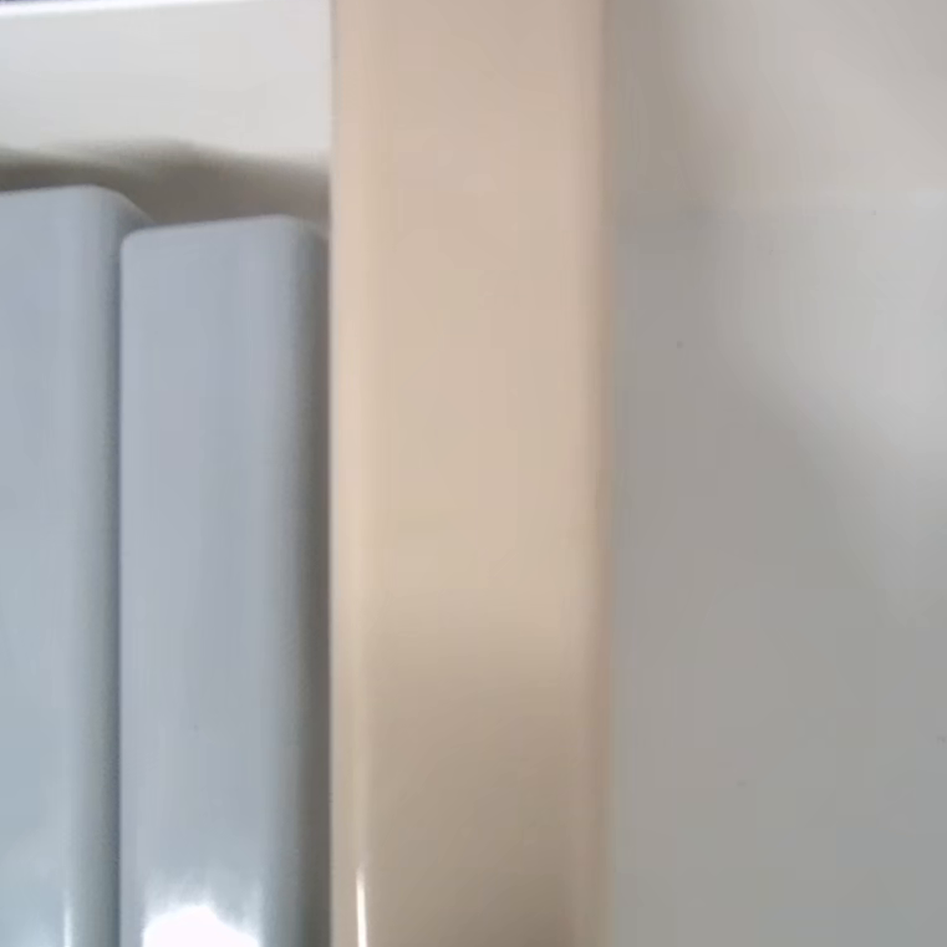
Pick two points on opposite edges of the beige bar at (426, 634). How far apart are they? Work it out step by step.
True size ≈ 2.5 cm
Edge pixels: (331, 635), (605, 634)
Size in the image = sqrt((605 - 331)^2 + (635 - 634)^2) = 274 px
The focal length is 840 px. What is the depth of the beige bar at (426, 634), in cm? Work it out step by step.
Distance = focal length * true size / size in the image = 840 * 2.5 / 274 = 7.7 cm
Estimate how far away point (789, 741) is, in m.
0.127
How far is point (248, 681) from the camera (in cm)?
10.3
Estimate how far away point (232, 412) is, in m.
0.104
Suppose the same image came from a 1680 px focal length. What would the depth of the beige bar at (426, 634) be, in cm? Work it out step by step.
Distance = focal length * true size / size in the image = 1680 * 2.5 / 274 = 15.3 cm
